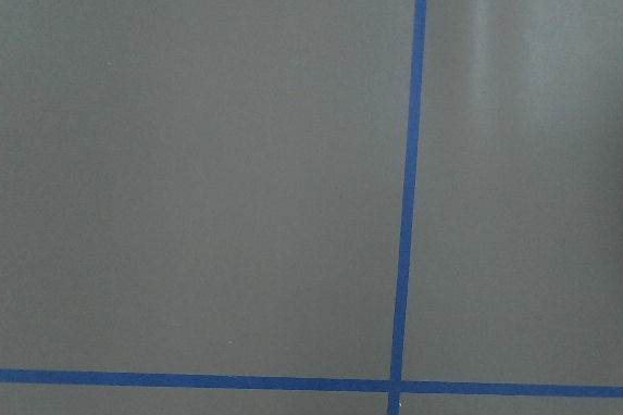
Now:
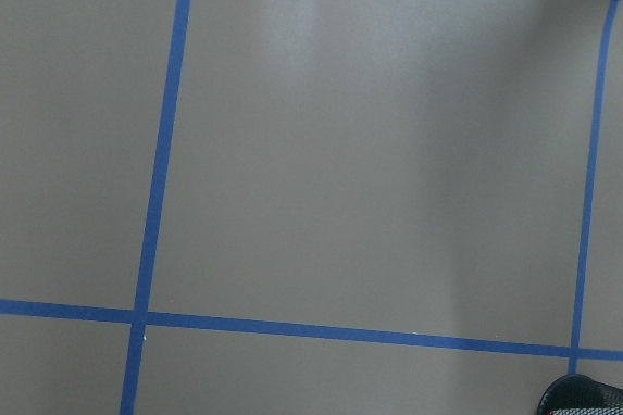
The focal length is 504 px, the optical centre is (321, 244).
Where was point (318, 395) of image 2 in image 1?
out of view
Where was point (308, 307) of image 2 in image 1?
[536, 369]
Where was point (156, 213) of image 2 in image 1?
[403, 293]
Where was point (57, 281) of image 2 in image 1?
[328, 359]
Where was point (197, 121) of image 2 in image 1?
[431, 207]
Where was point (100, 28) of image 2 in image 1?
[349, 136]
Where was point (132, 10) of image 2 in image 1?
[373, 116]
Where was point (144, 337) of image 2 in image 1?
[399, 403]
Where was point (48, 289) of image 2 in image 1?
[321, 366]
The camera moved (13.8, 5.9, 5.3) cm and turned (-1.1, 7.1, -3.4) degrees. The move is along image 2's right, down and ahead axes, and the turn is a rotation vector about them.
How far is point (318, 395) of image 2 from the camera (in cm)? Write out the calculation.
In image 1: out of view, so can't triangulate
Depth by eye ≈ 41.6 cm
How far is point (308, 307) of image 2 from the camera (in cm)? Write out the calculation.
In image 1: (536, 369)
Lens distortion: small
With the camera's turn undone = (536, 369) rotated by (1.1, -7.1, 3.4) degrees = (458, 364)
Disparity in x = 458 − 308 = 150 px
Pixels from centre = 458 − 321 = 137 px
Depth = (focal length × move right − pixels from centre × move ahead) ÷ disparity = (504 × 13.8 − 137 × 5.3) ÷ 150 = (6955.2 − 726.1) ÷ 150 = 6229.1 ÷ 150 = 41.5 cm
